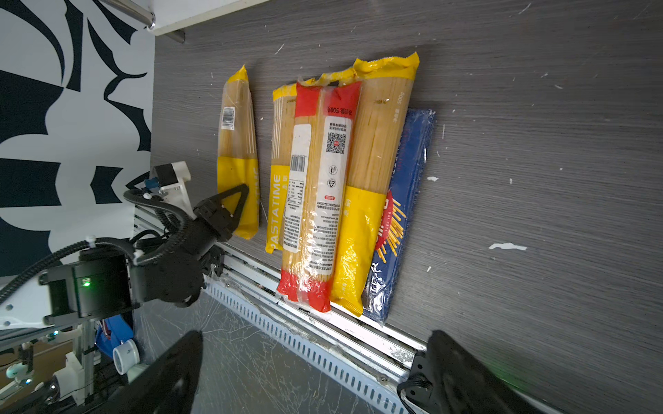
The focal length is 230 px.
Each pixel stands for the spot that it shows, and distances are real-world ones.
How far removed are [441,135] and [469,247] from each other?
13.9 cm

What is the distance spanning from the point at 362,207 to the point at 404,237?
6.8 centimetres

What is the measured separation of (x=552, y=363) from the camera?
0.26 metres

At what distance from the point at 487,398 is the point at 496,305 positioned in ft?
0.93

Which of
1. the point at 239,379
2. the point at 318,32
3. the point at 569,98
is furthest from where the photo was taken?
the point at 239,379

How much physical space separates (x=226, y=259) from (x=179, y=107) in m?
0.38

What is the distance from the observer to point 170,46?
58.7cm

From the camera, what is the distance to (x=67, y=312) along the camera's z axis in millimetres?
271

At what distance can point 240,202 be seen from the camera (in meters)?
0.40

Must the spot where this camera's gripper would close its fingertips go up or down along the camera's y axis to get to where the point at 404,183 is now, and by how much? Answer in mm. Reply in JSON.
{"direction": "up", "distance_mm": 80}

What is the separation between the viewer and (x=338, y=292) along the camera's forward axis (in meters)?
0.33

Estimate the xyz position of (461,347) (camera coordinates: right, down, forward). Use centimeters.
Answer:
(4.9, 4.5, 8.1)

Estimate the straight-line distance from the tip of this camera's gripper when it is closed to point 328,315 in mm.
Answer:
331

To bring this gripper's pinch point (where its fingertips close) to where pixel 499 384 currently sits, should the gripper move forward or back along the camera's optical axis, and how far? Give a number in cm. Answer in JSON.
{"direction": "back", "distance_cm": 3.0}

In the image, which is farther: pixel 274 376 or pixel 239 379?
pixel 239 379

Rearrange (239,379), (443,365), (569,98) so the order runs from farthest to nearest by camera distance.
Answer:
(239,379)
(569,98)
(443,365)

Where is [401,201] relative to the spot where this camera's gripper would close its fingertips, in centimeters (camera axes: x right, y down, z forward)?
(10.3, -5.9, 20.7)

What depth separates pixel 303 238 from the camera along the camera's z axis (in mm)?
313

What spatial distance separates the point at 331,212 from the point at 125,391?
249 millimetres

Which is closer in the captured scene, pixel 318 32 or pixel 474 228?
pixel 474 228

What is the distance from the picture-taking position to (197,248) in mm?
333

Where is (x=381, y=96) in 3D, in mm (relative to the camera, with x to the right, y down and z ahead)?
(73, -127, 281)

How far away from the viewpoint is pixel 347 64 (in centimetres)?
35.9

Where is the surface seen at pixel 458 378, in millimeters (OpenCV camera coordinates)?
(45, 52, 76)

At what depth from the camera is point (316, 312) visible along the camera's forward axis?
0.41 meters

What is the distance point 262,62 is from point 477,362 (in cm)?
50.4

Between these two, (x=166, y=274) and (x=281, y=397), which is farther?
(x=281, y=397)
